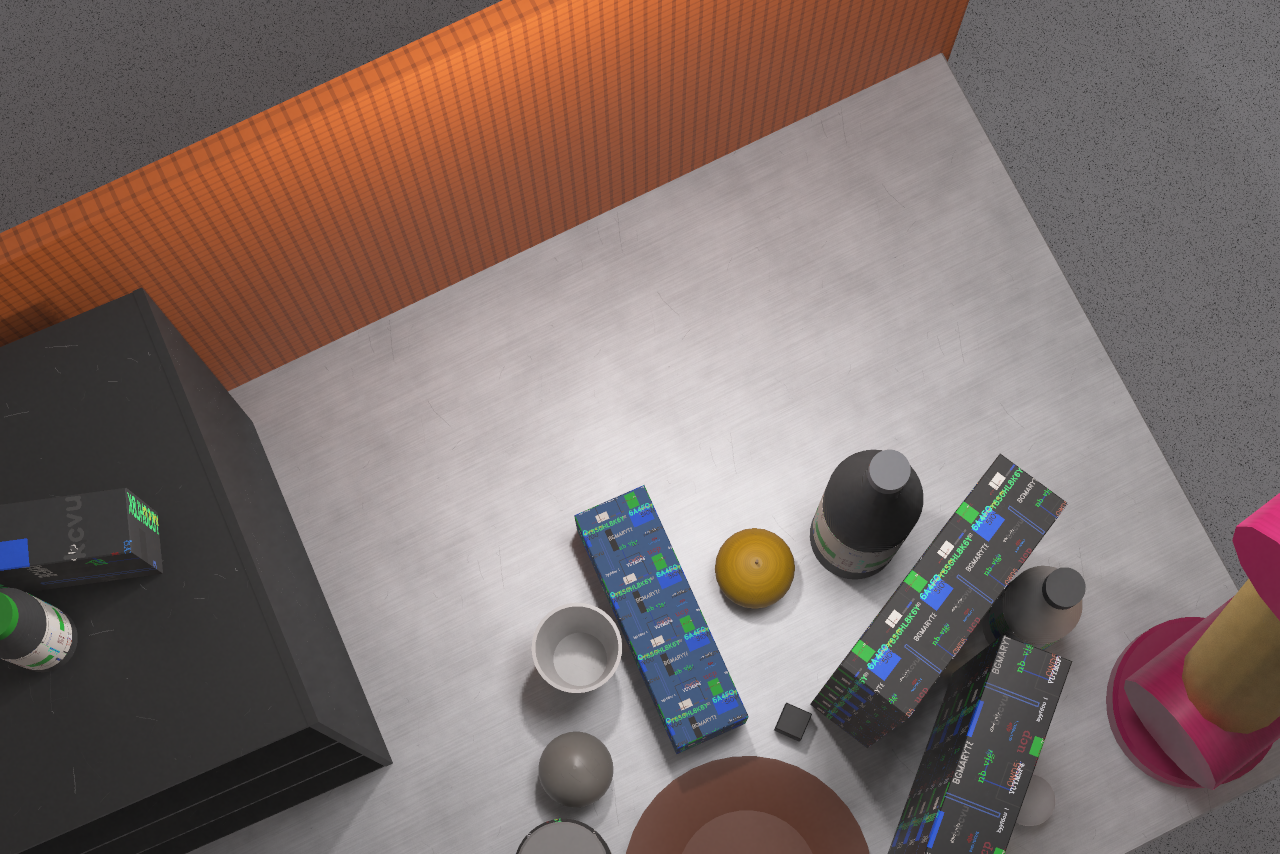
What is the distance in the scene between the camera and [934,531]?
1956 mm

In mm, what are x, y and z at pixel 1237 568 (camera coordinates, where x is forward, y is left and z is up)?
(2642, -692, -164)

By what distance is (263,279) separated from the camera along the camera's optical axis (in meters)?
1.757

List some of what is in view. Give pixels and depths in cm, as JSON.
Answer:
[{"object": "bottle", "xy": [866, 513], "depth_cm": 173.2}, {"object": "cup", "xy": [576, 647], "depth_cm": 193.3}]

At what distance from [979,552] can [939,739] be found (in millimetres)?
253

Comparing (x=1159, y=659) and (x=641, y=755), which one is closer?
(x=1159, y=659)

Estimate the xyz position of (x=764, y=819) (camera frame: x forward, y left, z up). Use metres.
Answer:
(1.902, -0.104, -0.327)

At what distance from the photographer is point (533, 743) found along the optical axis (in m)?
1.920

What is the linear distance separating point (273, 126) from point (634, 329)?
1.809 ft

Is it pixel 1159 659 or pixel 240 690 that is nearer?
pixel 240 690

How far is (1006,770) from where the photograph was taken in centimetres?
163.5

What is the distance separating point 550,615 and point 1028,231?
551 millimetres

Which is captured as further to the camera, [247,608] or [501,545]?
[501,545]

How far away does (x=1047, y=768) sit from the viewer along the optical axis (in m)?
1.914

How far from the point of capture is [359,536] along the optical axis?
1.957 metres

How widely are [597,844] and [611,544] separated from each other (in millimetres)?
246

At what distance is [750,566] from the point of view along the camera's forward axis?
188.8 cm

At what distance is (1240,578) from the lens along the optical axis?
8.659 feet
